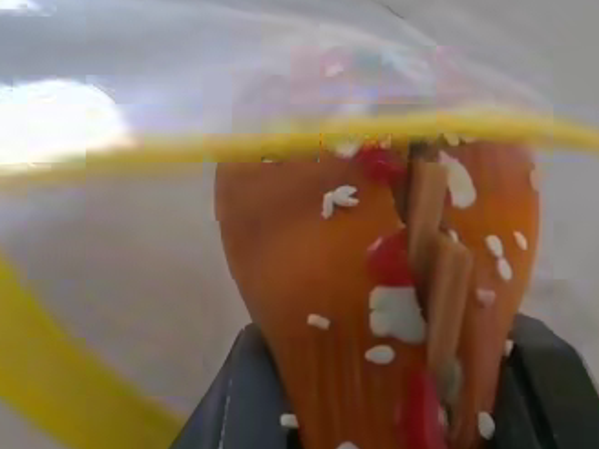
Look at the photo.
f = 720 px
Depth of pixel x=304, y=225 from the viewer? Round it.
3 in
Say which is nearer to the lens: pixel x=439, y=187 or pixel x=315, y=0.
pixel x=439, y=187
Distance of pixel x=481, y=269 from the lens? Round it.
3 in
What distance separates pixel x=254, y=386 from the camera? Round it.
3 in
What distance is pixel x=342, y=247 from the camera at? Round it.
3 in
